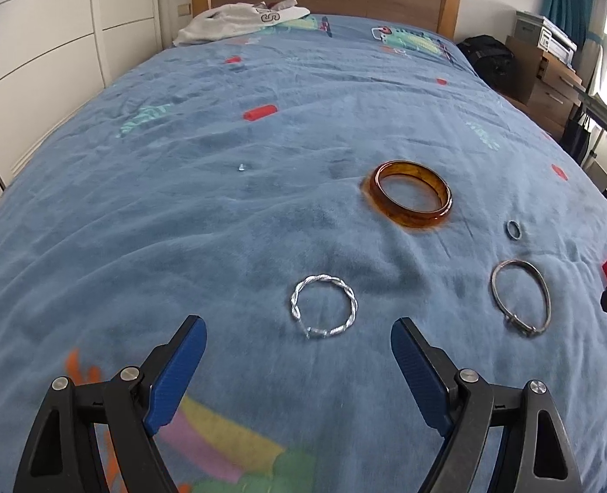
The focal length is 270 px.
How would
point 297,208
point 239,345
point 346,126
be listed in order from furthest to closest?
point 346,126, point 297,208, point 239,345

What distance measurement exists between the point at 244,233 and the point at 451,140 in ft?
0.982

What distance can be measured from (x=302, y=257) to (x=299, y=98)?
272mm

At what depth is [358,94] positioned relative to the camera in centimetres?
37.2

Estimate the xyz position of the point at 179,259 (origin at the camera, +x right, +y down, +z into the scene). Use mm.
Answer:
(-82, 9, 164)

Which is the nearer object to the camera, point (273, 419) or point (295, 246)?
point (273, 419)

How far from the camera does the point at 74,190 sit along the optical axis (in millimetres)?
213

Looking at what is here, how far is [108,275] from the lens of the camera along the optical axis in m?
0.152

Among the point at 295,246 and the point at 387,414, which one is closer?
the point at 387,414

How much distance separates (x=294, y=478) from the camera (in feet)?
0.313

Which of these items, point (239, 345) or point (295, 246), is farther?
point (295, 246)

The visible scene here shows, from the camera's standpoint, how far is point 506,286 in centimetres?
16.7

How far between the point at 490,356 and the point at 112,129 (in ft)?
1.669

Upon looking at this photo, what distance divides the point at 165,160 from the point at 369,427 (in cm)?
27.8

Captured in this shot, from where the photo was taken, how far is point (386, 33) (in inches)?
34.31

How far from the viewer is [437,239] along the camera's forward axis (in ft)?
0.620

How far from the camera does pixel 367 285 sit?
16.4 centimetres

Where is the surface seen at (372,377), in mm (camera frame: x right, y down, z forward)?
(37, 70, 130)

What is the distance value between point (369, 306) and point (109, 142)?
0.372 metres

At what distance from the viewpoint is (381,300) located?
6.21 inches

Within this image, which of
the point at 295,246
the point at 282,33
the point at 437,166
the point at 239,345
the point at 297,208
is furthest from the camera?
the point at 282,33

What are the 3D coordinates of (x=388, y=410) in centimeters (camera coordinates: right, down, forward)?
(4.5, 8.7, 11.9)

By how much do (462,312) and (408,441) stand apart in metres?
0.091
